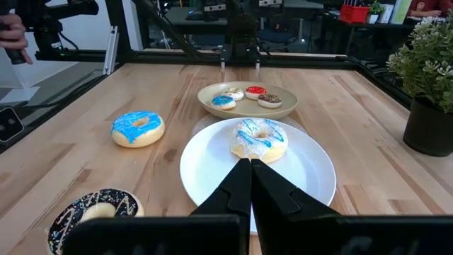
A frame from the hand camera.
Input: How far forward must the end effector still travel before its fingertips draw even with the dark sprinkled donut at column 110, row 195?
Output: 4.1 in in the pointing direction.
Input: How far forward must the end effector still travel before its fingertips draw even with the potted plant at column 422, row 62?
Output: 9.0 in in the pointing direction.
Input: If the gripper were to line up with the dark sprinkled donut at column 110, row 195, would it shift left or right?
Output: The dark sprinkled donut at column 110, row 195? left.
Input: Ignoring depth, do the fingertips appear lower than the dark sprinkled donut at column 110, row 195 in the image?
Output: No.
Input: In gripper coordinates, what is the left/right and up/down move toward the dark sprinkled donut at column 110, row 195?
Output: Go 5.4 in left and 3.7 in down.
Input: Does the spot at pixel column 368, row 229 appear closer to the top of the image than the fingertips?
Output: No.
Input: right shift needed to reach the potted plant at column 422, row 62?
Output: yes
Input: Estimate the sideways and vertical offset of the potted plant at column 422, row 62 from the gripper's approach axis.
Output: It's 9.8 in right and 1.2 in up in the gripper's frame.
